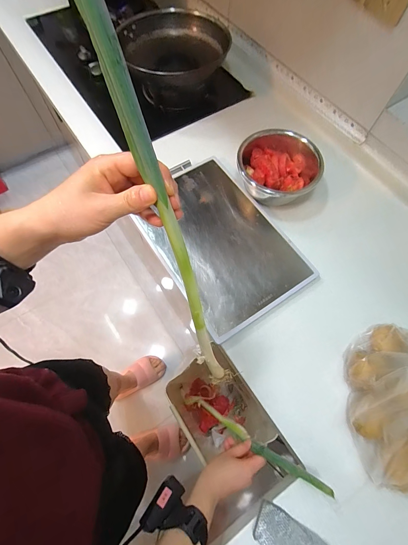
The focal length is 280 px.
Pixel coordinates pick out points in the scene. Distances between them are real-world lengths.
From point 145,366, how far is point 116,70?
115.6 cm

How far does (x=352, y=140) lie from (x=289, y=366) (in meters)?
0.560

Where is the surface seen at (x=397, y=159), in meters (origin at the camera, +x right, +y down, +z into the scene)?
(0.454, -0.264, 0.646)

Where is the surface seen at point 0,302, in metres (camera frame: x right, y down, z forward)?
(-0.179, 0.026, 0.243)

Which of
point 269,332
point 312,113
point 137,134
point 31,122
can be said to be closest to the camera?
point 137,134

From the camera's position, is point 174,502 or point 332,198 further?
point 332,198

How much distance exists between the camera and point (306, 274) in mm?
580

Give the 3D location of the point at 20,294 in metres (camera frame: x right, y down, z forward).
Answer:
(-0.168, 0.020, 0.252)

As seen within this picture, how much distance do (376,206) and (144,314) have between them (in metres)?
1.042

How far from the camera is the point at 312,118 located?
2.338 ft

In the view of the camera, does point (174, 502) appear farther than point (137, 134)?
Yes

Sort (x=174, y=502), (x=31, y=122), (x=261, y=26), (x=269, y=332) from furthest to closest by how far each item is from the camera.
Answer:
(x=31, y=122)
(x=261, y=26)
(x=269, y=332)
(x=174, y=502)

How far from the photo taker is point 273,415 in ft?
1.632

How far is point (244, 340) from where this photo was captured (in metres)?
0.549

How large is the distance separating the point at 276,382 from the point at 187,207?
1.371 ft

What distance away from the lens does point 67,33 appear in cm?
113.1

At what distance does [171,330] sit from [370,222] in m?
0.934

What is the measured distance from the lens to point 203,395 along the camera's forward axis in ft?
2.248

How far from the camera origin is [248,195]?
2.188 feet

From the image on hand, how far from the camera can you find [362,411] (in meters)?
0.447

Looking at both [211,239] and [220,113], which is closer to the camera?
[211,239]

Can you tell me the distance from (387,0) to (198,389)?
876 mm

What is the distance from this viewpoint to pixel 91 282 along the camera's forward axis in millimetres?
1398
